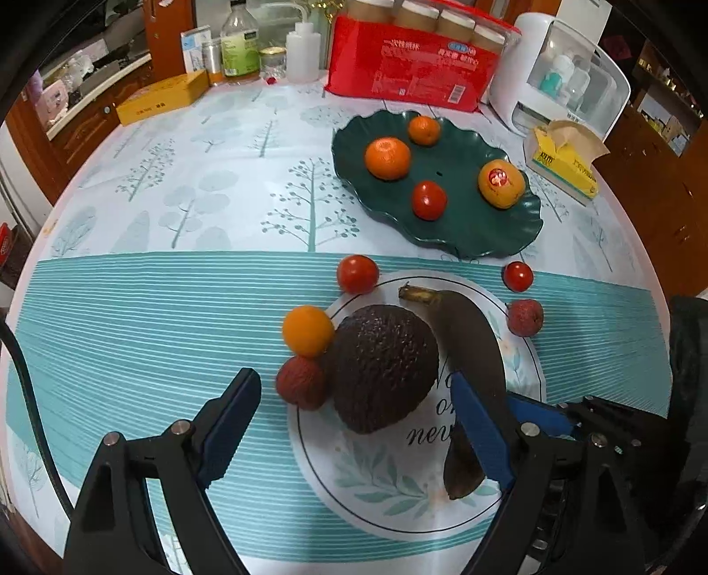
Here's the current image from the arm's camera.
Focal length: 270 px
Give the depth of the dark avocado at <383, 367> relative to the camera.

0.123 m.

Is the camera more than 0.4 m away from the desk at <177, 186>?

no

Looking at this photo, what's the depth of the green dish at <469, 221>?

The depth is 0.241 m.

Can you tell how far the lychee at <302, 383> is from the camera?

I'd estimate 0.140 m.

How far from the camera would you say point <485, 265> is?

0.226 m from the camera.

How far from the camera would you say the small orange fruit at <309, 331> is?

0.154 m, roughly.

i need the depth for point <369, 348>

The depth is 0.125 m.

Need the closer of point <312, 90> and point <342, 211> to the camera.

The nearer one is point <342, 211>.

